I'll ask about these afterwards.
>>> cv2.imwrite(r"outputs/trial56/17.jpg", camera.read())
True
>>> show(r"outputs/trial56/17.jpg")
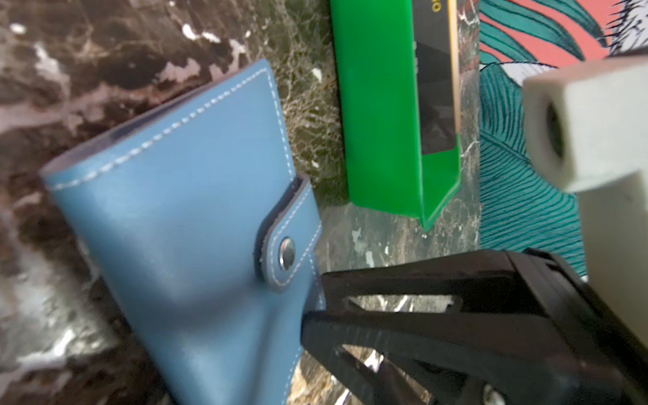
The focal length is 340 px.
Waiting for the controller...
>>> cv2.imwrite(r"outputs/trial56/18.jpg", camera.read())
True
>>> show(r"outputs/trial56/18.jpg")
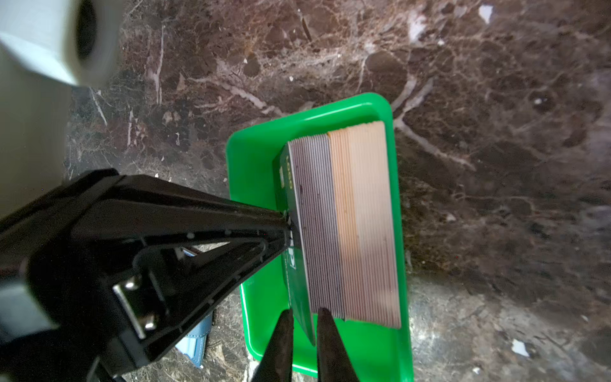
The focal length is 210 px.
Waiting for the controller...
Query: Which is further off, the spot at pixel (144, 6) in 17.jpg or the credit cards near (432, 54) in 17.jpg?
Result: the credit cards near (432, 54) in 17.jpg
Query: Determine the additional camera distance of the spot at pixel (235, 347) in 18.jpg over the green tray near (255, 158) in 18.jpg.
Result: about 5.6 centimetres
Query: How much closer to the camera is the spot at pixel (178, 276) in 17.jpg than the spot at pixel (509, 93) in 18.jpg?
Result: 3.2 centimetres
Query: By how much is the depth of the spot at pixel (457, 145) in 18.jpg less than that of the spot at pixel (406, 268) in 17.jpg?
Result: 3.9 centimetres
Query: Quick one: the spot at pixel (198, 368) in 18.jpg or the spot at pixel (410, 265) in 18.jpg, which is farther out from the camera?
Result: the spot at pixel (198, 368) in 18.jpg
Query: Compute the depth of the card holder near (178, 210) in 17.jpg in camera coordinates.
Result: about 7.1 centimetres
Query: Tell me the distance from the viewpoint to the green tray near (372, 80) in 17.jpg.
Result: about 16.2 centimetres
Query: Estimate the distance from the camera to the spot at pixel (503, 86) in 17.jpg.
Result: about 63.5 centimetres
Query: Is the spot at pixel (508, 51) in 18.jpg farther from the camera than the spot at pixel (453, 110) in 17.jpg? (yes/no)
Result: no
